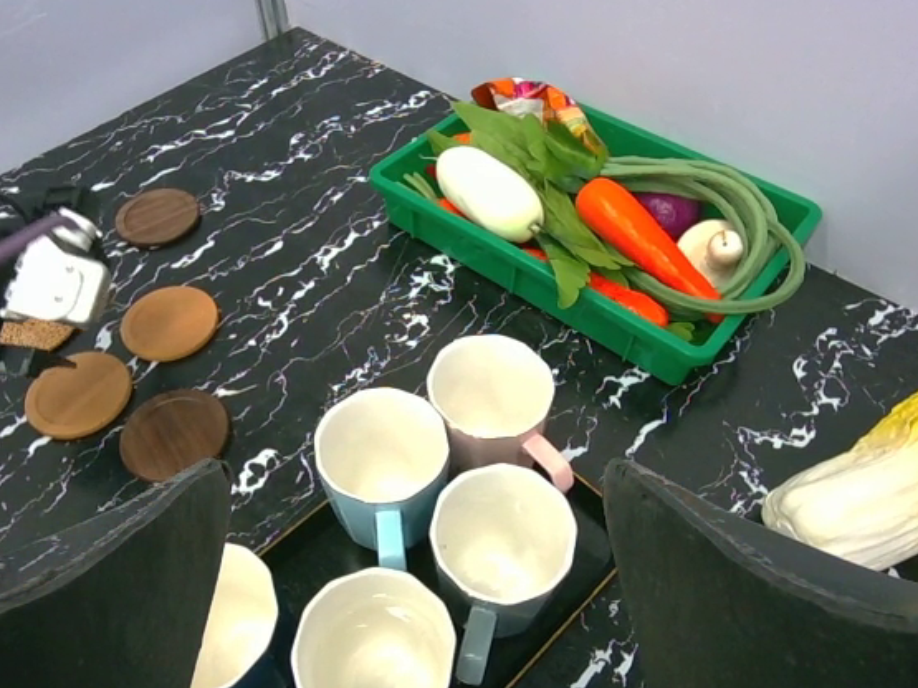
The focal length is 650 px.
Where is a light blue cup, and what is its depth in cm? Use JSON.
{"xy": [381, 445], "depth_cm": 42.4}
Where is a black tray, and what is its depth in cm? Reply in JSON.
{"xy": [315, 553], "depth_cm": 47.3}
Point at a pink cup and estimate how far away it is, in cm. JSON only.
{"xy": [492, 387], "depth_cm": 44.6}
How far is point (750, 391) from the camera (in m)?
0.559
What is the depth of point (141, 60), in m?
0.847
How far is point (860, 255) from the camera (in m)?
0.611
